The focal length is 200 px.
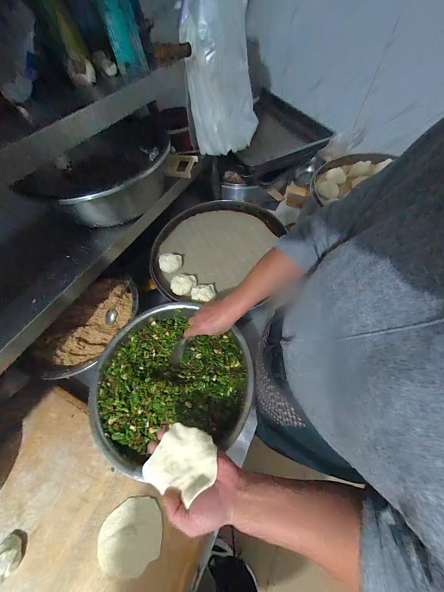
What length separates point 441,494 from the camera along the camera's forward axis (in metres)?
0.142

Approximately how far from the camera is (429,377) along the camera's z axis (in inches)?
6.12

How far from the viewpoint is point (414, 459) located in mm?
156

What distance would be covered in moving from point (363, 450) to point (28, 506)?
70.9 centimetres

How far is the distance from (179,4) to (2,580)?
1210 mm

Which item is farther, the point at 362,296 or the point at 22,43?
the point at 22,43

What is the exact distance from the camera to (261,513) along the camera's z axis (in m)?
0.279

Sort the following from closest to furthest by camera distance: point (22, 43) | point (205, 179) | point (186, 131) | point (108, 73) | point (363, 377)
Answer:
point (363, 377), point (22, 43), point (108, 73), point (186, 131), point (205, 179)

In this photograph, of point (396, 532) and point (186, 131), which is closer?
point (396, 532)

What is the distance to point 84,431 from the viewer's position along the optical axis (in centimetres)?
51.2

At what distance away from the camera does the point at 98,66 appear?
44.7cm

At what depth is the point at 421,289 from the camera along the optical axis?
6.94 inches

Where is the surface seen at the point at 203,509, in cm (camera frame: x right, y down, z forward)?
(-2.6, 30.5, 28.0)

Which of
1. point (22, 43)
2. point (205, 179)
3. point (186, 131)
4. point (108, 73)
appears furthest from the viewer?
point (205, 179)

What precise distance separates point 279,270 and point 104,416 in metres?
0.517

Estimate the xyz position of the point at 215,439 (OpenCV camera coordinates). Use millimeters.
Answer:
(-15, 325, 446)

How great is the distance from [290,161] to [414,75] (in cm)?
80.1

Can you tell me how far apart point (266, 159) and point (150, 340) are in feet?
2.512

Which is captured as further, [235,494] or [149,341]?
[149,341]

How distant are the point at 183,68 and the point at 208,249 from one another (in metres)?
0.490

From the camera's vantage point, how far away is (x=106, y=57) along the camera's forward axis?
1.448 ft

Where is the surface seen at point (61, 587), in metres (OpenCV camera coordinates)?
(-0.316, 0.574, 0.387)

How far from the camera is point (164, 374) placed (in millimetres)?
523
